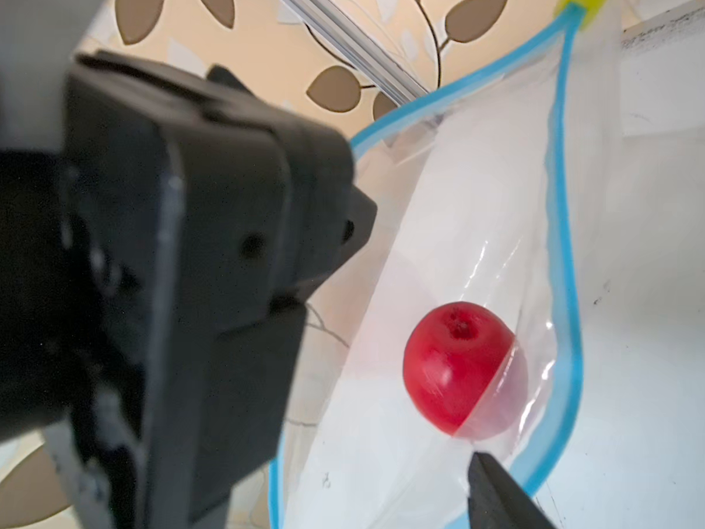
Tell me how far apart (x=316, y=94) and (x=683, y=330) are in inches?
20.85

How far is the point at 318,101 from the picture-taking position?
0.62 metres

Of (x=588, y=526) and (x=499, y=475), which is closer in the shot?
(x=499, y=475)

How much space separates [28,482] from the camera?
1.488ft

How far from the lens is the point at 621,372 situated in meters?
0.29

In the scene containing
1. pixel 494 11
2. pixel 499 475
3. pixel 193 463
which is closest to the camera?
pixel 193 463

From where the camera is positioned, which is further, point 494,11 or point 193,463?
point 494,11

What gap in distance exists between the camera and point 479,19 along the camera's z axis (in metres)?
0.51

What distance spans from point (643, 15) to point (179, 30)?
0.55 metres

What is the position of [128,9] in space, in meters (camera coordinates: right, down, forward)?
(-0.287, -0.306, 0.481)

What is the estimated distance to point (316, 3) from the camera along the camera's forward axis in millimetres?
577

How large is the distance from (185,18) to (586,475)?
636 mm

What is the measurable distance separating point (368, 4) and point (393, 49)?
7.9 cm

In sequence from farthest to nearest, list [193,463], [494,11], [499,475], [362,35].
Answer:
[362,35]
[494,11]
[499,475]
[193,463]

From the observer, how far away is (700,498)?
23.3 centimetres

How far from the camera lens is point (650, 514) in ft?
0.81

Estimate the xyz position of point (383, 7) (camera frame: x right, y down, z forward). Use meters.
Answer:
(0.043, -0.343, 0.550)

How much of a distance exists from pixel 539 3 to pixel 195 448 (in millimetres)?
558

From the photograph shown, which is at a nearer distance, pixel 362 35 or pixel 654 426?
pixel 654 426

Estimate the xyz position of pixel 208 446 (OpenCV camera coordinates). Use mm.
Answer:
(-22, 26, 59)

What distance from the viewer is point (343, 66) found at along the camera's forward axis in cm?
63.4

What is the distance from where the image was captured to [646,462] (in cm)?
25.8

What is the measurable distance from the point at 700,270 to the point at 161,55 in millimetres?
598
